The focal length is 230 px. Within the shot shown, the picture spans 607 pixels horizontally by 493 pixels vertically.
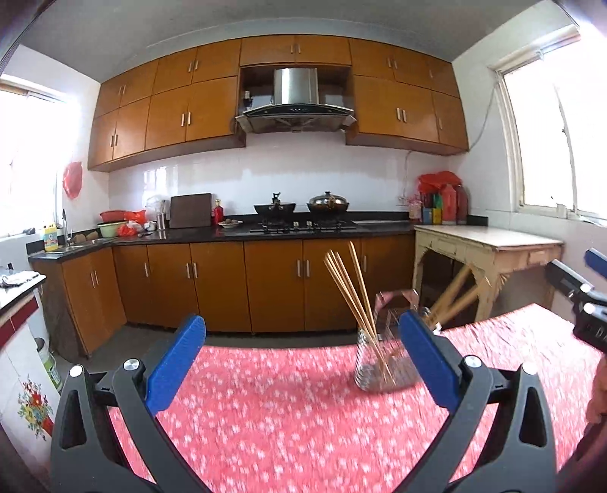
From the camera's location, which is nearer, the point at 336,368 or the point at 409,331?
the point at 409,331

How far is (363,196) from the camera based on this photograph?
1.98 meters

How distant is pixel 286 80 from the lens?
58.06 inches

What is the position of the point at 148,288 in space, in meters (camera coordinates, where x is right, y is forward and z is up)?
(-1.155, 1.455, -0.310)

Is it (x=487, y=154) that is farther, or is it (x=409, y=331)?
(x=487, y=154)

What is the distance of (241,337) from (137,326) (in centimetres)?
92.7

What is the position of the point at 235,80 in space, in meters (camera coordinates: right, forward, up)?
(-0.516, 1.410, 1.270)

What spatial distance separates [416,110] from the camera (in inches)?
59.45

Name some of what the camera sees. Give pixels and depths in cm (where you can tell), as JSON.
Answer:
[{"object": "red flowered tablecloth", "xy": [273, 410], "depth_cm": 31.1}, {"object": "worn cream side table", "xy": [489, 247], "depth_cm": 72.6}, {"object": "clear utensil holder", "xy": [382, 368]}]

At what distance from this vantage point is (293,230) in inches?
60.54

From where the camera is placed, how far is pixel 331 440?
0.25 meters

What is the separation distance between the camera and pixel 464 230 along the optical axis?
1194 millimetres

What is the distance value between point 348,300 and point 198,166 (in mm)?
1991

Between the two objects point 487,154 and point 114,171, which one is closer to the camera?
point 487,154

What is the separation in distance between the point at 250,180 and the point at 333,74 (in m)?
1.18

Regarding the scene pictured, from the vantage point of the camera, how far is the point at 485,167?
4.708ft

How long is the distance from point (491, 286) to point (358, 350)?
77.8cm

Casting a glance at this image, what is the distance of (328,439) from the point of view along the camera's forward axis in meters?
0.25
